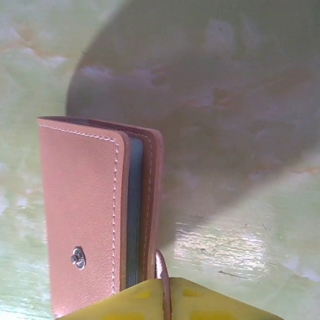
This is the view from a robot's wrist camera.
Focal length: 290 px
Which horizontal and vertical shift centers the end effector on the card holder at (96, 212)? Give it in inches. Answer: left 1.0, up 0.8
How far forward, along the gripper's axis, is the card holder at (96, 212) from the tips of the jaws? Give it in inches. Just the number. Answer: 0.7
